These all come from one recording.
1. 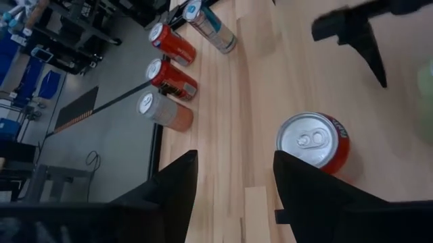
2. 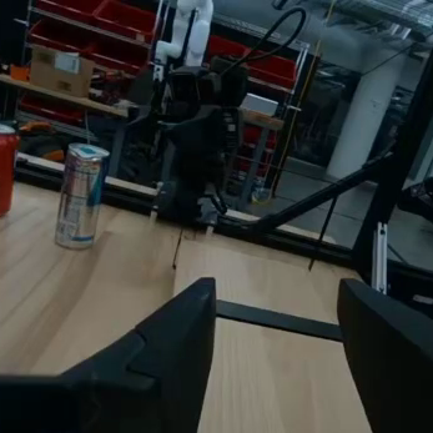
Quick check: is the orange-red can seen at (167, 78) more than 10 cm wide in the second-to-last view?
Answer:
Nope.
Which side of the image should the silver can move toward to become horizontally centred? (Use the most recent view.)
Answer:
right
